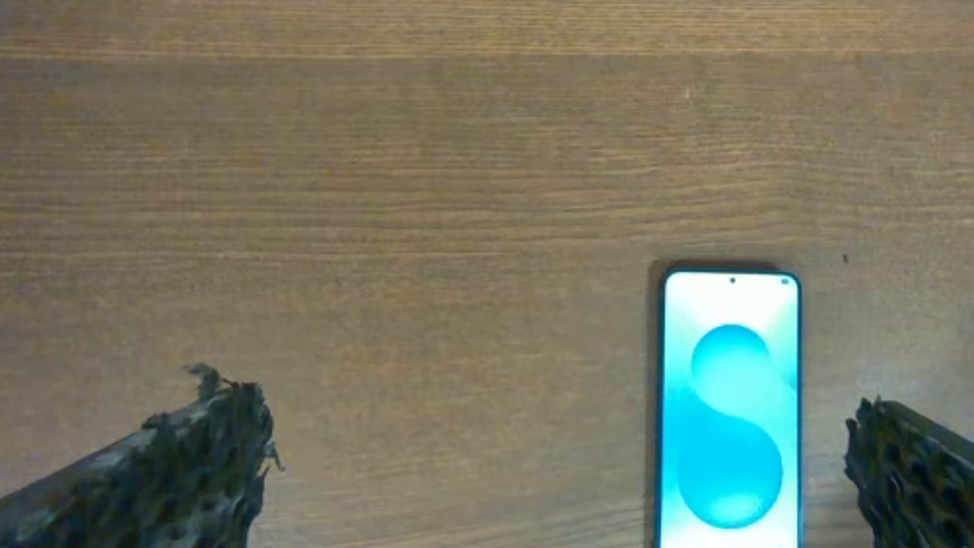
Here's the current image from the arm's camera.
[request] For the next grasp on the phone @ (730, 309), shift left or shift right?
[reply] right
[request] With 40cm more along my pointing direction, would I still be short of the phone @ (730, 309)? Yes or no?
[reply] No
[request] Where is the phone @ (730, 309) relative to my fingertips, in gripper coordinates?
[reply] Right 8.3cm, down 12.1cm and forward 20.3cm
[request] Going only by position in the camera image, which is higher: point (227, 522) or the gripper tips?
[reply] The gripper tips
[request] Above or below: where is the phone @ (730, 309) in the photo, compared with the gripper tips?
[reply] Above
